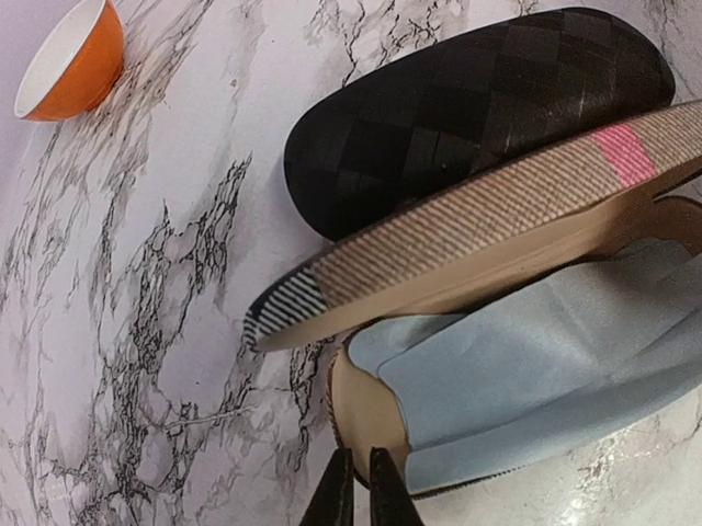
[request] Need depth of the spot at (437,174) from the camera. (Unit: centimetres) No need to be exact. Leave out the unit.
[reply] 10
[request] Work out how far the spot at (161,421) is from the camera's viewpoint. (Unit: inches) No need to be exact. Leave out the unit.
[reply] 6
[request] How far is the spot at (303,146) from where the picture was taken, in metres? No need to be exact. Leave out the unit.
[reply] 0.13
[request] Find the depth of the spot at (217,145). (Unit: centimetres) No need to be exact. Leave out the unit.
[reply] 18
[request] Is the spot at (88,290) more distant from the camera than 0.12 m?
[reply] Yep
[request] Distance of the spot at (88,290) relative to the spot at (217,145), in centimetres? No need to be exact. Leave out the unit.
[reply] 13
